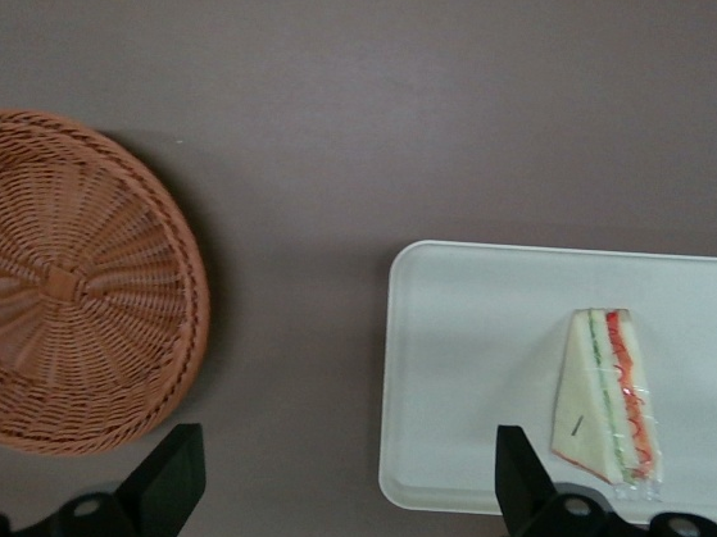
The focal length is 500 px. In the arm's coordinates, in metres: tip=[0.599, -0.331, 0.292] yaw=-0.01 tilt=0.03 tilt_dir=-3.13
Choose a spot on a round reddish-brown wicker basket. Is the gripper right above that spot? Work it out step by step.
Round reddish-brown wicker basket: pixel (95, 310)
Where the gripper would land: (386, 276)
Error right in the picture ≈ -0.264 m
Error up in the picture ≈ -0.027 m
Picture right, in the arm's axes = (cos(yaw), sin(yaw)) = (cos(-0.01), sin(-0.01)) = (1.000, -0.010)
Picture up, in the arm's axes = (-sin(yaw), cos(yaw)) = (0.010, 1.000)
Move = error right × picture right + error up × picture up = -0.264 × (1.000, -0.010) + (-0.027) × (0.010, 1.000) = (-0.264, -0.024) m
Target = tip + move = (0.599, -0.331) + (-0.264, -0.024) = (0.335, -0.355) m
Length of the move = √((-0.264)² + (-0.024)²) = 0.265 m
Lined up (within 0.02 m)? 0.265 ≥ 0.02, so no
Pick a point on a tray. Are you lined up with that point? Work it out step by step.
Tray: pixel (480, 313)
Where the gripper would land: (386, 276)
Error right in the picture ≈ 0.085 m
Error up in the picture ≈ -0.034 m
Picture right, in the arm's axes = (cos(yaw), sin(yaw)) = (cos(-0.01), sin(-0.01)) = (1.000, -0.010)
Picture up, in the arm's axes = (-sin(yaw), cos(yaw)) = (0.010, 1.000)
Move = error right × picture right + error up × picture up = 0.085 × (1.000, -0.010) + (-0.034) × (0.010, 1.000) = (0.085, -0.035) m
Target = tip + move = (0.599, -0.331) + (0.085, -0.035) = (0.684, -0.366) m
Length of the move = √(0.085² + (-0.035)²) = 0.092 m
Lined up (within 0.02 m)? 0.092 ≥ 0.02, so no
